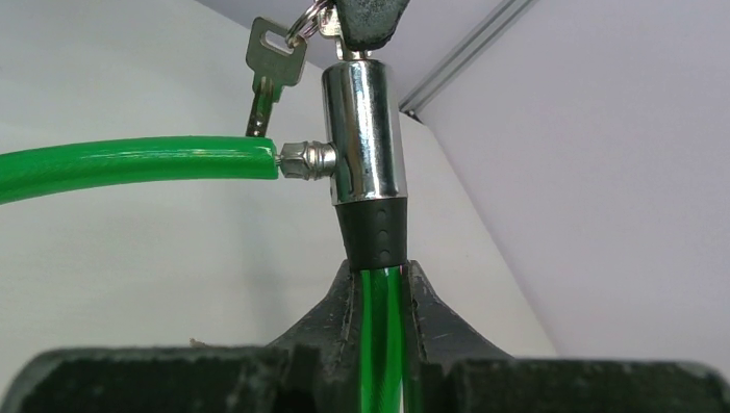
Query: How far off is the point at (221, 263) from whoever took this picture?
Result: I'd say 32.1 centimeters.
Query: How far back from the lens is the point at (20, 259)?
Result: Approximately 23.4 centimeters.
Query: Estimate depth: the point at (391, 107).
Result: Looks like 12.3 centimeters.
